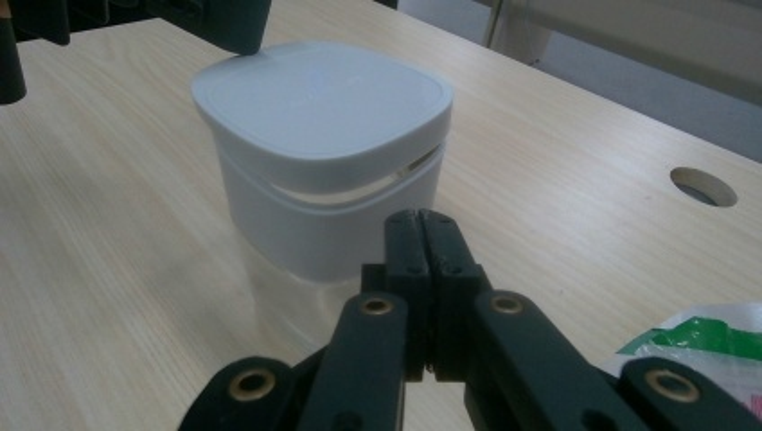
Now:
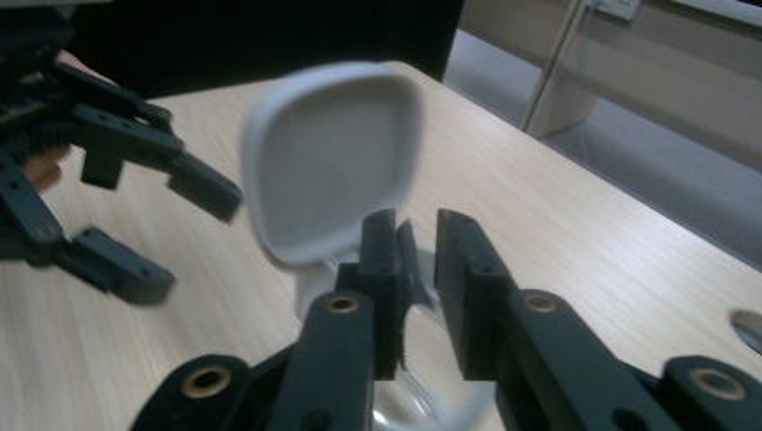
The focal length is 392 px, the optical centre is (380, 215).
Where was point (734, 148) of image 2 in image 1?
[679, 65]
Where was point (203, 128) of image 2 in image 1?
[127, 56]
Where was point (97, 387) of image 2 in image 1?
[26, 289]
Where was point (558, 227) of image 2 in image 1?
[505, 115]
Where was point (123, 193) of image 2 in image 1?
[39, 119]
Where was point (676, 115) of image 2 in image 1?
[624, 39]
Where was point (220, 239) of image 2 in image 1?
[153, 152]
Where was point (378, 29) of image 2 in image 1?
out of view
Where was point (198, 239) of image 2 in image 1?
[129, 153]
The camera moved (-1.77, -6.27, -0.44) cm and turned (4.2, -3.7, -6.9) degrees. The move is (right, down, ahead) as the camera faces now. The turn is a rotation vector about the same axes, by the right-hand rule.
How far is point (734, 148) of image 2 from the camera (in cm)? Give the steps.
Match in image 1: (679, 65)
Lens distortion: small
Without the rotation = (679, 65) rotated by (-4.2, 3.7, 6.9) degrees = (729, 129)
Shift in y = 129 − 148 = -19 px
Pixels from centre = 129 − 215 = -86 px
Depth = (focal length × move down − pixels from centre × move ahead) ÷ shift = (392 × (-6.27) − (-86) × (-0.44)) ÷ (-19) = (-2457.84 − 37.84) ÷ (-19) = -2495.68 ÷ (-19) = 131.4 cm
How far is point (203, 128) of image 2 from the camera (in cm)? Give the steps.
Match in image 1: (127, 56)
Lens distortion: small
Without the rotation = (127, 56) rotated by (-4.2, 3.7, 6.9) degrees = (185, 68)
Shift in y = 68 − 128 = -60 px
Pixels from centre = 68 − 215 = -147 px
Depth = (focal length × move down − pixels from centre × move ahead) ÷ shift = (392 × (-6.27) − (-147) × (-0.44)) ÷ (-60) = (-2457.84 − 64.68) ÷ (-60) = -2522.52 ÷ (-60) = 42.0 cm
